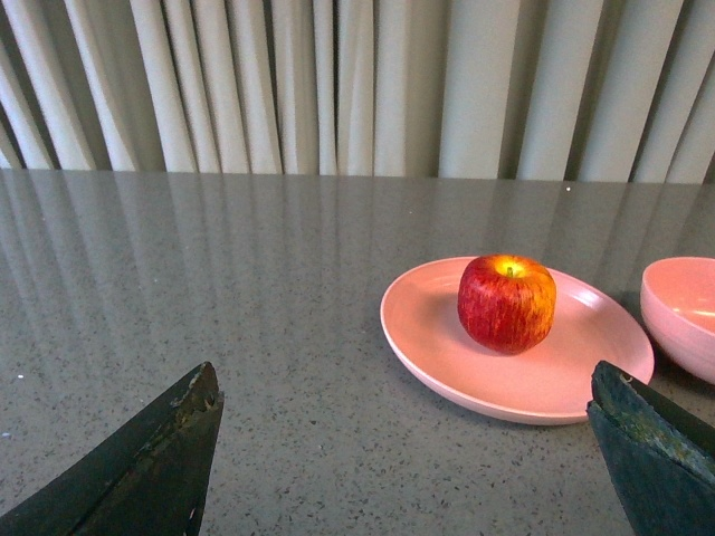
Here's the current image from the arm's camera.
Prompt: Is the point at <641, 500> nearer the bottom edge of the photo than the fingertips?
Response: yes

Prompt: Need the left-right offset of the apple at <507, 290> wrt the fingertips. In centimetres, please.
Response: 9.4 centimetres right

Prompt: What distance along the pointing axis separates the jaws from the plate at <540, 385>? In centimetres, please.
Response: 15.2 centimetres

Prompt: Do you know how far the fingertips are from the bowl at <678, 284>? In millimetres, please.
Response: 376 millimetres

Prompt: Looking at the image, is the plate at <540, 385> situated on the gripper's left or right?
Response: right

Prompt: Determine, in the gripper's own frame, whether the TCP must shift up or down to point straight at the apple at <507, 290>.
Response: down

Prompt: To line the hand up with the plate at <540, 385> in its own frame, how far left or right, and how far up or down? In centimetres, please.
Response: 11.9 centimetres right and 15.3 centimetres down

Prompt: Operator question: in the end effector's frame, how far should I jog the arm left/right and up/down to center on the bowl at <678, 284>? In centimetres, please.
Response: 26.2 centimetres right and 12.3 centimetres down

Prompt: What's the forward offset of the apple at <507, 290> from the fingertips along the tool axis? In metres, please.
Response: 0.179 metres

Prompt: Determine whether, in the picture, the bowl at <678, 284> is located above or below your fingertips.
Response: above

